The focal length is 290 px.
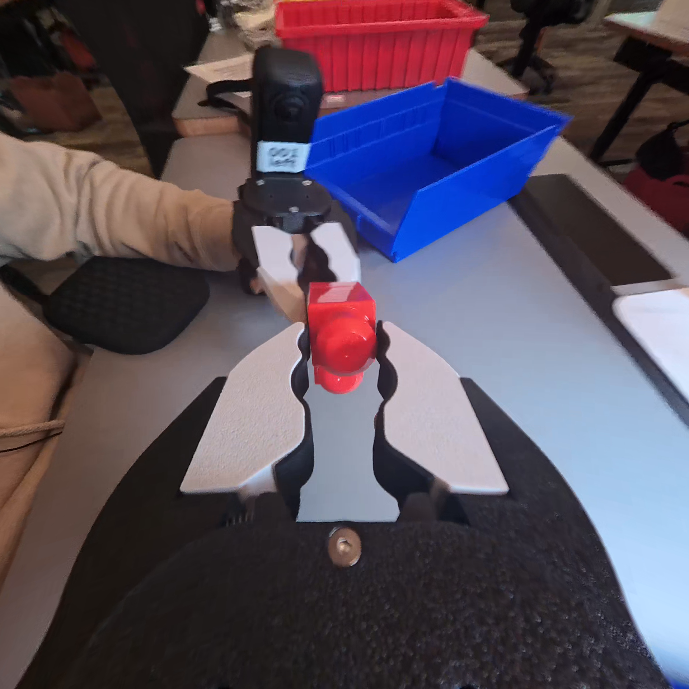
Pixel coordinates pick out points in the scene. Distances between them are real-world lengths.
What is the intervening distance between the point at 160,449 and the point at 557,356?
354 mm

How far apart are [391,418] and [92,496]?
0.942 ft

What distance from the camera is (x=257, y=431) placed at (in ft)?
0.247

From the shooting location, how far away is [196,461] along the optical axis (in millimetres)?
68

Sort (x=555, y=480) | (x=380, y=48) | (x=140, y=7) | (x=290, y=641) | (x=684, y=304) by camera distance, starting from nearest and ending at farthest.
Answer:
(x=290, y=641), (x=555, y=480), (x=684, y=304), (x=380, y=48), (x=140, y=7)

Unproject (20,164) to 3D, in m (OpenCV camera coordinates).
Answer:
(-0.333, -0.184, 0.297)

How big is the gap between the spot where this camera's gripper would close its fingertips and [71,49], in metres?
4.843

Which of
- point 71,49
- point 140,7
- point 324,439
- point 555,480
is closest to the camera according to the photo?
point 555,480

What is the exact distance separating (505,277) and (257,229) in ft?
1.005

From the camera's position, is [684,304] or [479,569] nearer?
[479,569]

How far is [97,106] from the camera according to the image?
8.981ft

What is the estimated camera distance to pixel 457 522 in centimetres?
6.1

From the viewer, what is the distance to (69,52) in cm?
289.0

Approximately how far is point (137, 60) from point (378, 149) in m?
0.917

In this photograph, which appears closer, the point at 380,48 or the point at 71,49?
the point at 380,48

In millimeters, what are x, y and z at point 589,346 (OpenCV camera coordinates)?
(261, 2, 308)

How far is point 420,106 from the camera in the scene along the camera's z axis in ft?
1.522

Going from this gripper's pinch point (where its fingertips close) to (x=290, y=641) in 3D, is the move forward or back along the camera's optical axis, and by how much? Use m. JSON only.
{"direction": "back", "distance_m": 0.104}

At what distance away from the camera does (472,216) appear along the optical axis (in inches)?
16.57

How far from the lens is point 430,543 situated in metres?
0.050

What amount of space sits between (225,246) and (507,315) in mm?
332

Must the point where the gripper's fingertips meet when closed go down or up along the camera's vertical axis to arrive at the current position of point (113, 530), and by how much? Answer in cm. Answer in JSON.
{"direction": "down", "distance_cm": 4.4}

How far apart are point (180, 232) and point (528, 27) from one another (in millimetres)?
3587

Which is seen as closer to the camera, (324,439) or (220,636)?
(220,636)

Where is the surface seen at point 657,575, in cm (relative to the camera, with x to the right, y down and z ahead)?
(22.2, 16.3, 20.5)

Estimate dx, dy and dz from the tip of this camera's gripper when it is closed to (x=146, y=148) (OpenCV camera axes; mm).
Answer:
(-624, -609, 768)

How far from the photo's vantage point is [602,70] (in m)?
2.966
